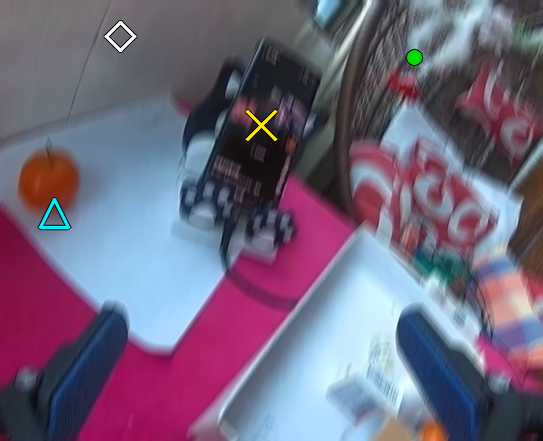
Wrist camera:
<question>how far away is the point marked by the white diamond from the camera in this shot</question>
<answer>approx. 9.4 inches</answer>
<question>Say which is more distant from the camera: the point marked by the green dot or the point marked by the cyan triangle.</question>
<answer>the point marked by the green dot</answer>
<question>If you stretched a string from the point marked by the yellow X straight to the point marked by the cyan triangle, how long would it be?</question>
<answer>approx. 7.1 inches</answer>
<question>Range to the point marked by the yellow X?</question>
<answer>approx. 10.6 inches</answer>
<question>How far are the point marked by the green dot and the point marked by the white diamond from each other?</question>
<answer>approx. 22.9 inches</answer>
